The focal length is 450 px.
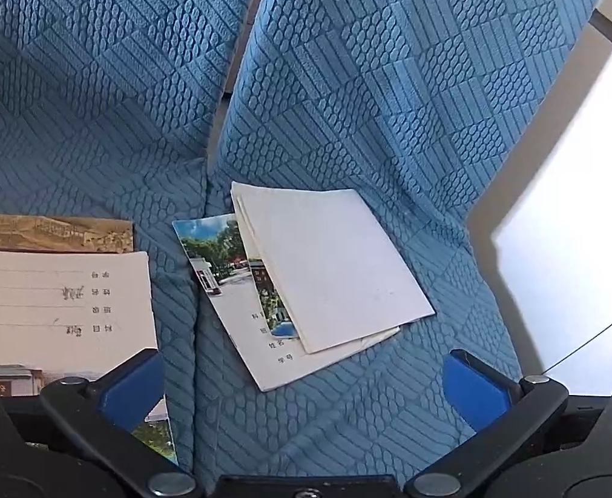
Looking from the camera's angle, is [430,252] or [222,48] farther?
[430,252]

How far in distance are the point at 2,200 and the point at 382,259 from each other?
0.42 metres

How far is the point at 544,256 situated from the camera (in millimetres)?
568

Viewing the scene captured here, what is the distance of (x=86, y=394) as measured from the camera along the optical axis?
9.1 centimetres

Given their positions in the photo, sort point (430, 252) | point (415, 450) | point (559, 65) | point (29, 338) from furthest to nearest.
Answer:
point (430, 252) → point (559, 65) → point (415, 450) → point (29, 338)

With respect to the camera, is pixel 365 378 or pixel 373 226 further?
pixel 373 226

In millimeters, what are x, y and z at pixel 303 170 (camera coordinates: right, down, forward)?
(-3, -92, 523)

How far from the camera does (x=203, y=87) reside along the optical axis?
44.5 centimetres

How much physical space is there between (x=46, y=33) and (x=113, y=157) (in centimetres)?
16.3

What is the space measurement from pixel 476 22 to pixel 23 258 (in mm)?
483

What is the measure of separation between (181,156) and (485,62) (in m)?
0.36

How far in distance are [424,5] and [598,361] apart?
0.46m

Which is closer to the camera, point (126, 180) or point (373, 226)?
point (126, 180)

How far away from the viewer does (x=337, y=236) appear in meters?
0.50

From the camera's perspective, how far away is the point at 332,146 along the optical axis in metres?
0.51

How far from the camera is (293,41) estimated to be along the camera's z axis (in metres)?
0.40

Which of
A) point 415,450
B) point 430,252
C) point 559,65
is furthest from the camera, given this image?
point 430,252

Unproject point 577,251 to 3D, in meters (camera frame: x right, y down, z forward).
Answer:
(0.358, 0.005, 0.513)

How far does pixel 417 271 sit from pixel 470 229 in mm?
248

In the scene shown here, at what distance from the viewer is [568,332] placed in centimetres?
51.3

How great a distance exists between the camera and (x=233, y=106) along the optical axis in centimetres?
44.1

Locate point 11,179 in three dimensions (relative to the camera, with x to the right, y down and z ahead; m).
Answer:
(-0.310, -0.072, 0.394)

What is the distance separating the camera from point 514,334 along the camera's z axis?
604mm
